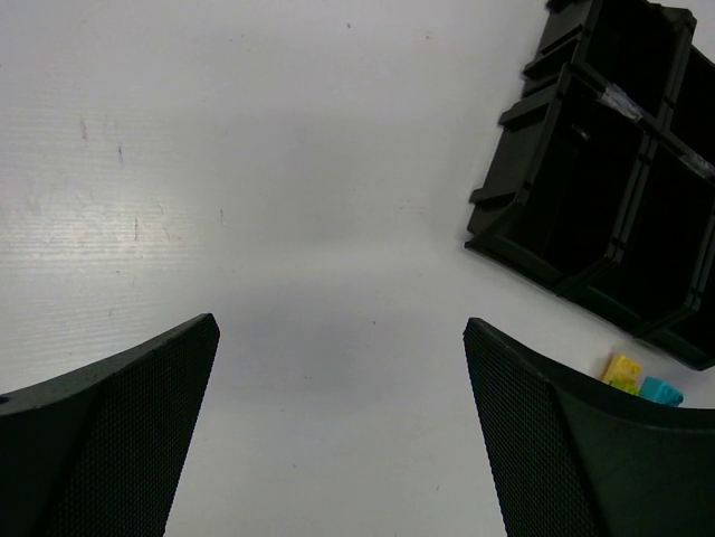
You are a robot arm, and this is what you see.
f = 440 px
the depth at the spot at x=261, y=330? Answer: 365 mm
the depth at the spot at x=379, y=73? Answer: 403 mm
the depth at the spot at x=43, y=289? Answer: 310 mm
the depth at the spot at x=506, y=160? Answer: 417 mm
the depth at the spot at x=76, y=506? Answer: 78 mm
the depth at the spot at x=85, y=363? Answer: 320 mm
